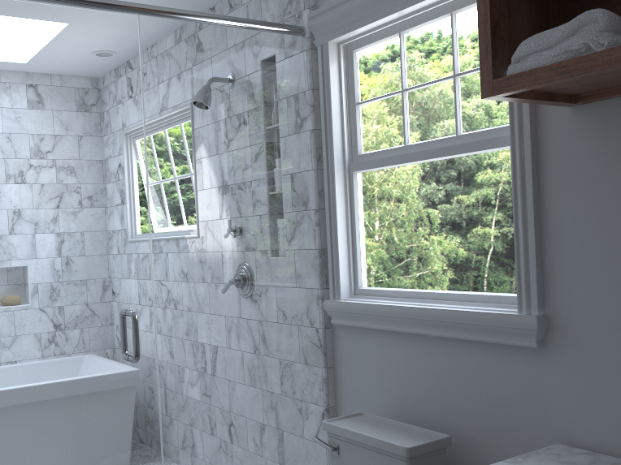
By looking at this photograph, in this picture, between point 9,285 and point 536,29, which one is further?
point 9,285

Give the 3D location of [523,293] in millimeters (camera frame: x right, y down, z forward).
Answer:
(624, 179, 2142)

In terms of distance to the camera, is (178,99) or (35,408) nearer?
(35,408)

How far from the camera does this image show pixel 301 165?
633 centimetres

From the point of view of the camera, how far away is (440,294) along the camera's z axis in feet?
8.21

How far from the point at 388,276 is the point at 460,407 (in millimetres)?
12361

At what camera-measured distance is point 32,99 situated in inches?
276

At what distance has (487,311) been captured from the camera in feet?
7.40

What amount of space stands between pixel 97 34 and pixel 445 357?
557 cm

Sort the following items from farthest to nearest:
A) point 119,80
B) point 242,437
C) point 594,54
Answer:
point 119,80
point 242,437
point 594,54

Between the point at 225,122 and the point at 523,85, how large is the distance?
16.6 feet

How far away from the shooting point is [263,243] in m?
5.95

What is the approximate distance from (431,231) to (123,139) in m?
8.64

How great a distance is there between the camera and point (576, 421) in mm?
2043

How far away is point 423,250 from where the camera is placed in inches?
571

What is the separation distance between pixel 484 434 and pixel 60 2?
1.98 meters

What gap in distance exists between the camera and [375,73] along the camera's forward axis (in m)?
15.6

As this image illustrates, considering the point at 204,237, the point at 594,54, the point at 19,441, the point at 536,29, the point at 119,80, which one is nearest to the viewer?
the point at 594,54

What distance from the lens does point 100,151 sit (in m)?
7.14

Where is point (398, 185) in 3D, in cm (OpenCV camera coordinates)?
(180, -96, 1491)

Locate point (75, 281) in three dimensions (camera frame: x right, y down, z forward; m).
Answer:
(-2.11, 0.44, 6.39)

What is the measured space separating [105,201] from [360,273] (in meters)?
4.64

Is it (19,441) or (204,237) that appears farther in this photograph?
(204,237)
